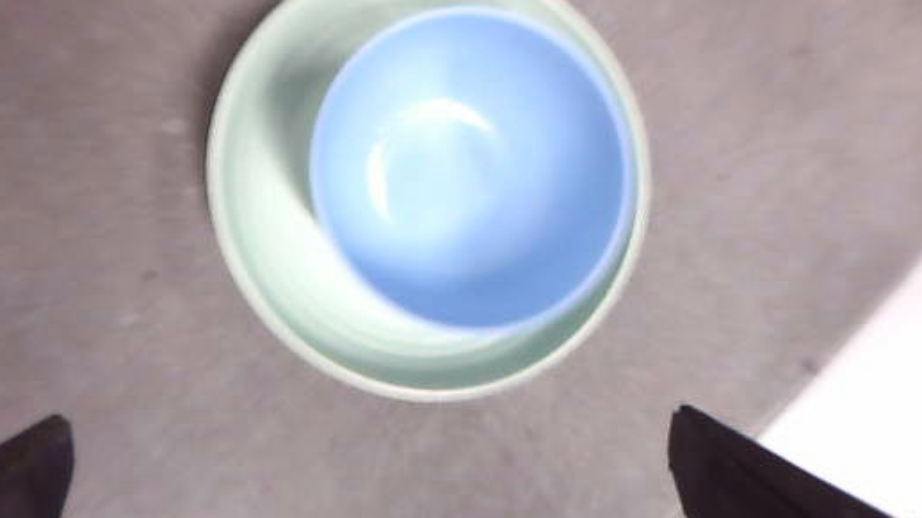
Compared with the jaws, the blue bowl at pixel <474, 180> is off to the right.
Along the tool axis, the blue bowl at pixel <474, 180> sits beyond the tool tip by 274 mm.
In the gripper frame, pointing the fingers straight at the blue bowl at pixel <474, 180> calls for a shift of 48 mm right and 40 mm down.
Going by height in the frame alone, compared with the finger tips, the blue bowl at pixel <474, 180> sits higher.
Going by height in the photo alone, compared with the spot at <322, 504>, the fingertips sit higher.
